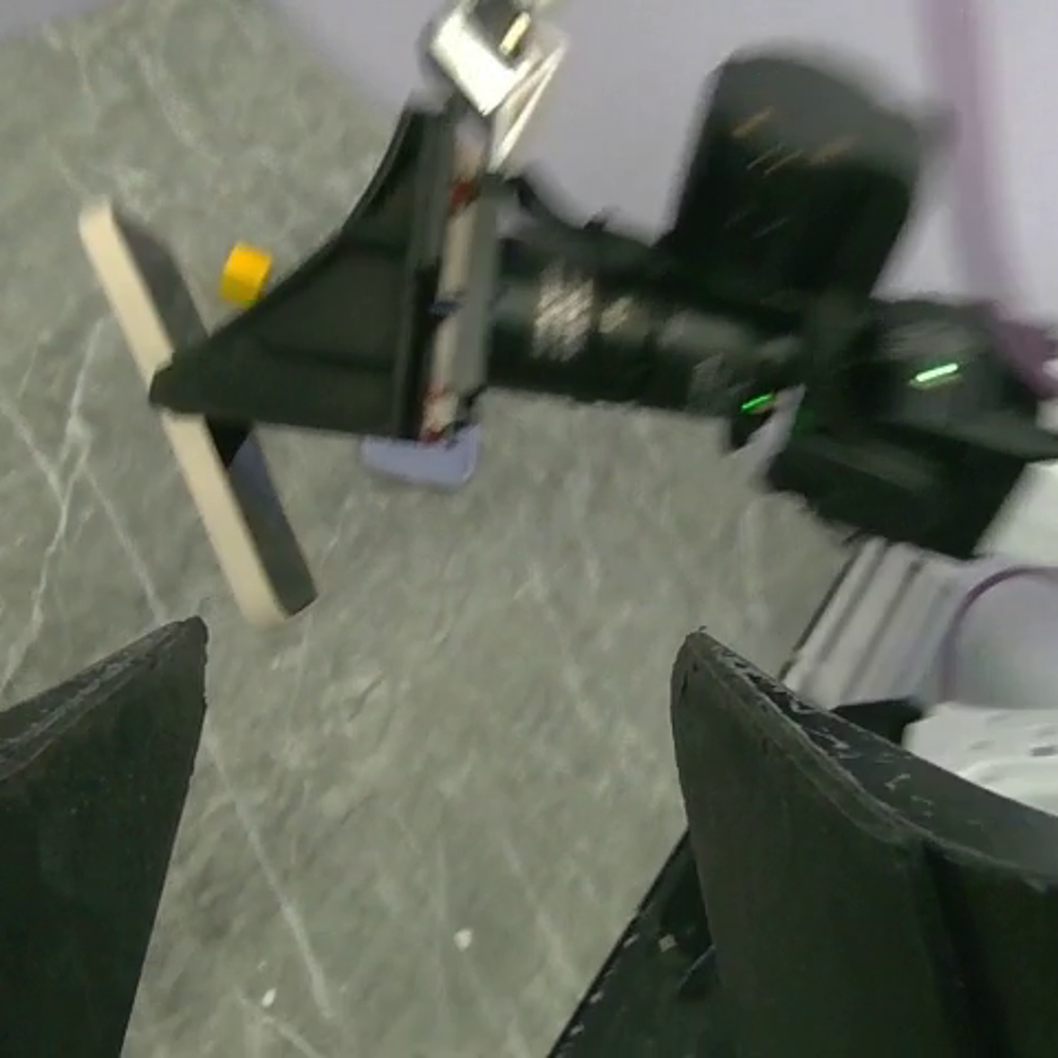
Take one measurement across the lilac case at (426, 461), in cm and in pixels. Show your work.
Physical span: about 7.8 cm
Opposite edges: (367, 469), (477, 455)
Apparent span = sqrt((477 - 367)^2 + (469 - 455)^2) = 111 px
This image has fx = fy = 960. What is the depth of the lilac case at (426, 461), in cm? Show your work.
Depth = focal length * physical span / apparent span = 960 * 7.8 / 111 = 67.5 cm
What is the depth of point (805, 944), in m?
0.088
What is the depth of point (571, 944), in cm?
53.4
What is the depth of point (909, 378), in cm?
29.6
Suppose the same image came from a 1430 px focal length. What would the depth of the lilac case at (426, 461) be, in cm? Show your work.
Depth = focal length * physical span / apparent span = 1430 * 7.8 / 111 = 100.5 cm
